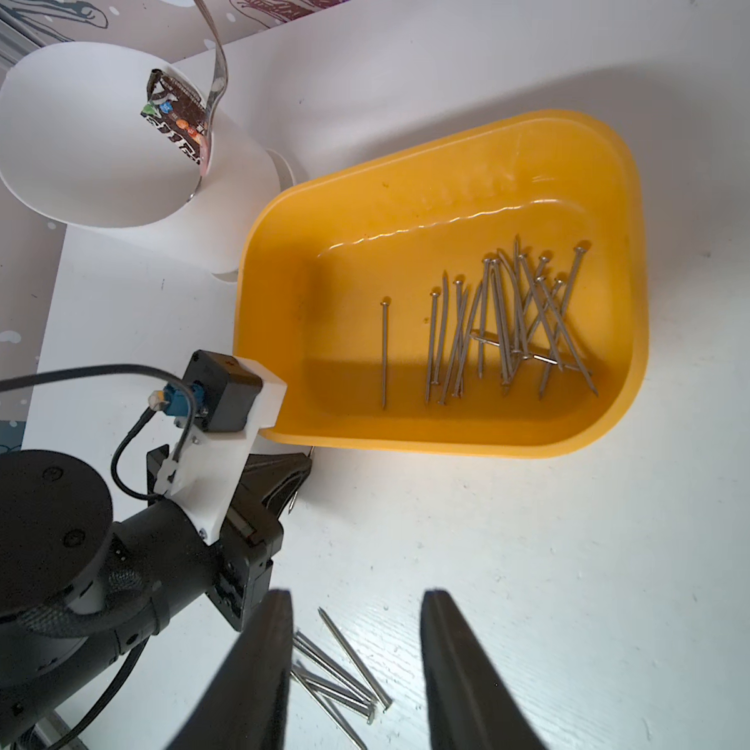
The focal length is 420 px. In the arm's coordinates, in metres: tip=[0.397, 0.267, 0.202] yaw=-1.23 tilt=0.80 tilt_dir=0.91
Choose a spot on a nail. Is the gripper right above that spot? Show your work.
Nail: at (387, 701)
Where the gripper would land: (505, 516)
Offset right in the picture ≈ -0.082 m
Offset up in the picture ≈ -0.116 m
Picture right, in the arm's axes = (cos(yaw), sin(yaw)) = (cos(-1.23), sin(-1.23)) = (0.334, -0.942)
Picture up, in the arm's axes = (-sin(yaw), cos(yaw)) = (0.942, 0.334)
Move = offset right * picture right + offset up * picture up = -0.082 * (0.334, -0.942) + (-0.116) * (0.942, 0.334) = (-0.137, 0.038) m
New position = tip + move = (0.397, 0.267) + (-0.137, 0.038) = (0.260, 0.305) m
Length of the move = sqrt((-0.137)^2 + 0.038^2) = 0.142 m
Lined up (within 0.02 m)? 0.142 >= 0.02, so no
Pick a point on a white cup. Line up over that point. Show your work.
White cup: at (87, 162)
Where the gripper would land: (505, 516)
Offset right in the picture ≈ -0.255 m
Offset up in the picture ≈ 0.226 m
Picture right, in the arm's axes = (cos(yaw), sin(yaw)) = (cos(-1.23), sin(-1.23)) = (0.334, -0.942)
Picture up, in the arm's axes = (-sin(yaw), cos(yaw)) = (0.942, 0.334)
Move = offset right * picture right + offset up * picture up = -0.255 * (0.334, -0.942) + 0.226 * (0.942, 0.334) = (0.128, 0.316) m
New position = tip + move = (0.397, 0.267) + (0.128, 0.316) = (0.525, 0.583) m
Length of the move = sqrt(0.128^2 + 0.316^2) = 0.341 m
Lined up already (within 0.02 m)? 0.341 >= 0.02, so no
